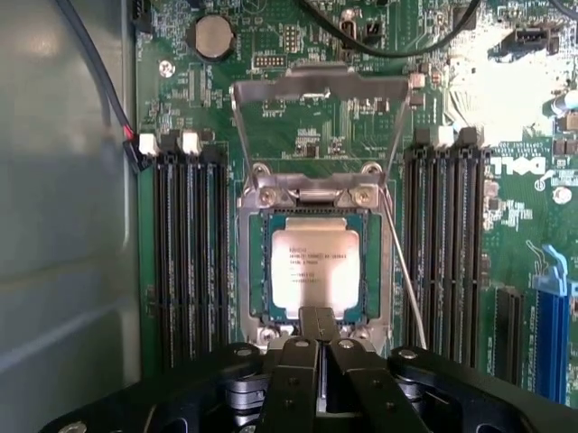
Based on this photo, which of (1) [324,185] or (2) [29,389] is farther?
(1) [324,185]

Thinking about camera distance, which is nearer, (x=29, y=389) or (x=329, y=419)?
(x=329, y=419)

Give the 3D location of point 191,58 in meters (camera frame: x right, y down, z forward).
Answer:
(-0.049, -0.083, 0.180)

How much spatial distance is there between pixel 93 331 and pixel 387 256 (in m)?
0.140

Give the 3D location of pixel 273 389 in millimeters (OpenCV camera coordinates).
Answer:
(-4, 40, 83)

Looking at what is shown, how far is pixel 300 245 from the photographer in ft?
0.570

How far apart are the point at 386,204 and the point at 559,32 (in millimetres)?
117

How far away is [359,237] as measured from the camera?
173 mm

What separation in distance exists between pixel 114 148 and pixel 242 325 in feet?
0.353

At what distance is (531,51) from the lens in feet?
0.562

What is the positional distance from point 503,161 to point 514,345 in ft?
0.298

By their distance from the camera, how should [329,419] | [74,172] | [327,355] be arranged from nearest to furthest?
[329,419] → [327,355] → [74,172]

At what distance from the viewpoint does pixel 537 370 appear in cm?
17.9

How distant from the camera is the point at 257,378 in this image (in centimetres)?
9.9

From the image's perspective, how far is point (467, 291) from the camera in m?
0.176

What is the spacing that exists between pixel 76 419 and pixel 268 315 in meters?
0.111

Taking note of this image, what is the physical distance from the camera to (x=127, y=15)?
0.174 metres

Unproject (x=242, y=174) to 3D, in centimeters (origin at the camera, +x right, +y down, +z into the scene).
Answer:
(-2.3, -2.4, 18.2)

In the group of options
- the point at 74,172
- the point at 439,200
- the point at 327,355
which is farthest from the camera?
the point at 439,200

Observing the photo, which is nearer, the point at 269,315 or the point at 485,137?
the point at 485,137

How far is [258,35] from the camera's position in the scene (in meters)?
0.178

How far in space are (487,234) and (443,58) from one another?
90mm

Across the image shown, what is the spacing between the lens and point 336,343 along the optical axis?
11.5 centimetres
